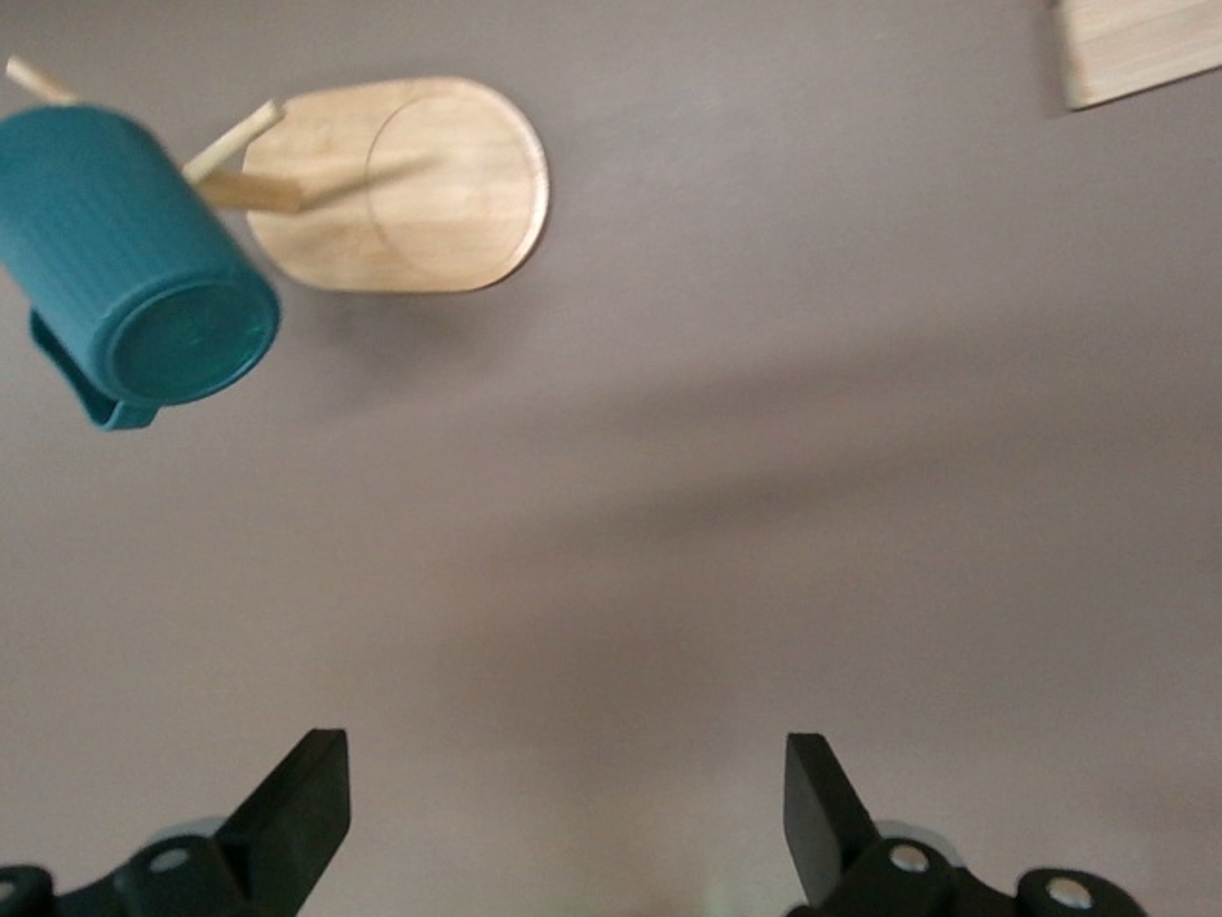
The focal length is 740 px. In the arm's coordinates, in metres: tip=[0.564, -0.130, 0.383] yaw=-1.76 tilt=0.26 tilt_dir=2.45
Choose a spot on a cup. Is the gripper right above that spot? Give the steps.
Cup: at (134, 268)
Where the gripper would land: (670, 385)
Error right in the picture ≈ -0.179 m
Error up in the picture ≈ 0.100 m
Picture right, in the arm's axes = (cos(yaw), sin(yaw)) = (cos(-1.76), sin(-1.76)) = (-0.188, -0.982)
Picture up, in the arm's axes = (-sin(yaw), cos(yaw)) = (0.982, -0.188)
Move = error right * picture right + error up * picture up = -0.179 * (-0.188, -0.982) + 0.100 * (0.982, -0.188) = (0.132, 0.157) m
New position = tip + move = (0.564, -0.130) + (0.132, 0.157) = (0.696, 0.027) m
Distance to move = sqrt(0.132^2 + 0.157^2) = 0.205 m
Lined up (within 0.02 m)? 0.205 >= 0.02, so no
